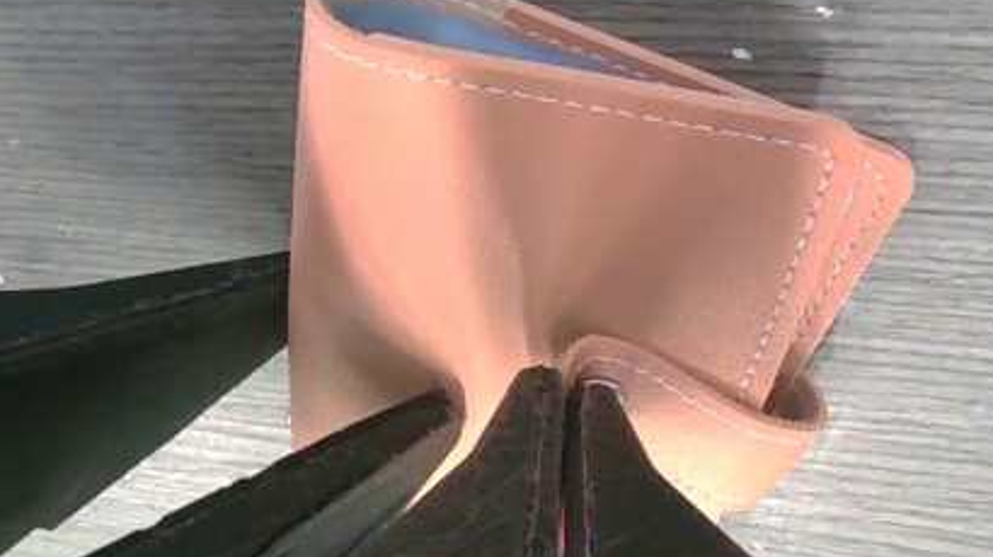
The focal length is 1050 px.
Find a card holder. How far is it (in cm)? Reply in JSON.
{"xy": [577, 209], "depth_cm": 13.2}
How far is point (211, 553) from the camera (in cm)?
12.2
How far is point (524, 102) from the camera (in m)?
0.123
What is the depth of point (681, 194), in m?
0.128
